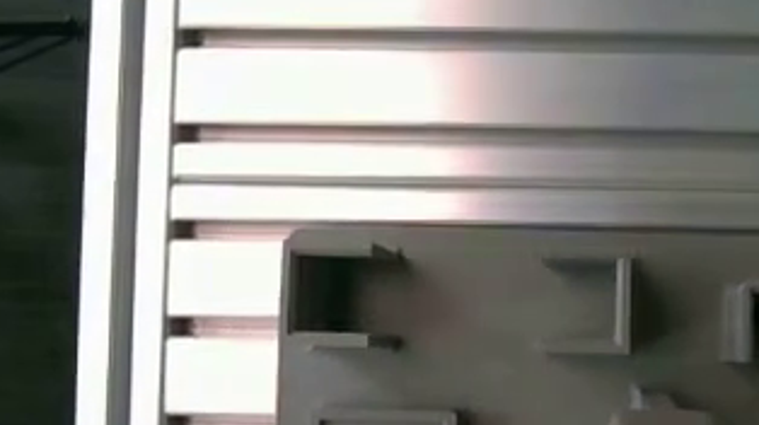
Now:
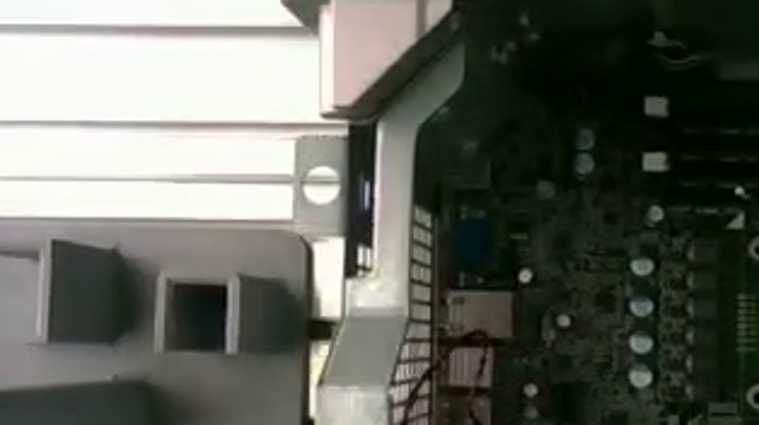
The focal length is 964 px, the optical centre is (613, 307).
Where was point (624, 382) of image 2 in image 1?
out of view
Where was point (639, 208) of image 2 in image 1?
out of view
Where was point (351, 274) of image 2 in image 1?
out of view
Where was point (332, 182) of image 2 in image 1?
out of view
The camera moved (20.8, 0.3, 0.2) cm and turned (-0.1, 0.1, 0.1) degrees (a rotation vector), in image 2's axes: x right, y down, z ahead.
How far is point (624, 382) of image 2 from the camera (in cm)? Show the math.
Same point in image 1: out of view, so can't triangulate
Depth by eye ≈ 36.0 cm
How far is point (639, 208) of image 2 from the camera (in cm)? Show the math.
Same point in image 1: out of view, so can't triangulate
Depth by eye ≈ 36.2 cm
